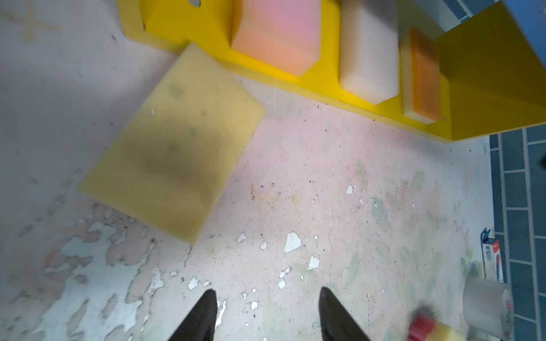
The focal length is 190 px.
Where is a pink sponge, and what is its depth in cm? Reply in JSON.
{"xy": [275, 26], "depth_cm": 14.2}
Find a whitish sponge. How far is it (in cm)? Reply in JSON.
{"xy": [368, 47], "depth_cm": 19.9}
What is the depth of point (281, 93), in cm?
19.3
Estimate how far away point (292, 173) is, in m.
0.195
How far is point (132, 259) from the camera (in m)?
0.129
